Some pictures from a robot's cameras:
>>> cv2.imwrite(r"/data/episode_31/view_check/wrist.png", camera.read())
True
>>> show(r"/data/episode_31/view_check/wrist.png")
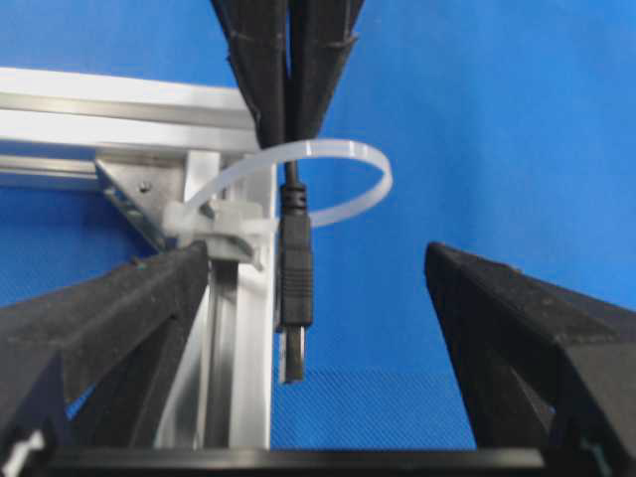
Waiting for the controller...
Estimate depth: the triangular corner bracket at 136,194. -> Roughly 204mm.
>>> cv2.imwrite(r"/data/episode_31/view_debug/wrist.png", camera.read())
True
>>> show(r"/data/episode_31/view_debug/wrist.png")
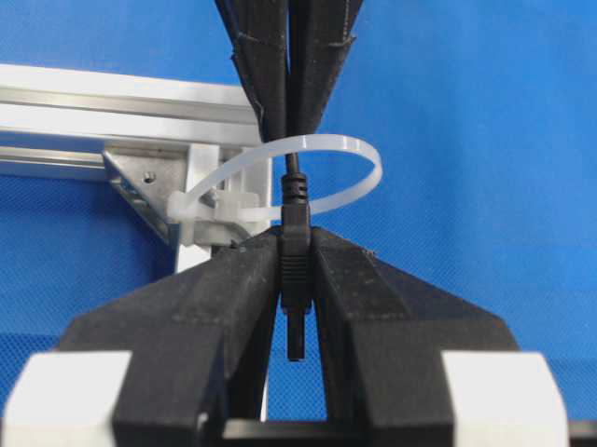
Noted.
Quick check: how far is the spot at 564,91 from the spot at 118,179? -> Roughly 223mm in a straight line.
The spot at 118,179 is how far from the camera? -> It's about 214mm away.
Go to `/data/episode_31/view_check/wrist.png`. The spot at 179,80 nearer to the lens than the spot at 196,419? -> no
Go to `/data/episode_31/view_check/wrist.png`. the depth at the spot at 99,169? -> I'd estimate 209mm.
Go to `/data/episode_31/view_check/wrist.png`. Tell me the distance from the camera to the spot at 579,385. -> Its depth is about 77mm.
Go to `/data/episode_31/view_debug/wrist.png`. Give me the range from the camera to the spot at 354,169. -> Its depth is about 250mm.
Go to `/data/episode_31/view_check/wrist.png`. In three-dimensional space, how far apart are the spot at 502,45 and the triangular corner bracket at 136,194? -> It comes to 197mm.
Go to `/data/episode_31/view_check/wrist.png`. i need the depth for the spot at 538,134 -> Estimated at 278mm.
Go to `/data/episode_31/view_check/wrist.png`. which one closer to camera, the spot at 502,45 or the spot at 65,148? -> The spot at 65,148 is in front.
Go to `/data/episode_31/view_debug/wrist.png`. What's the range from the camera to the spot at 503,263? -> Somewhere near 237mm.
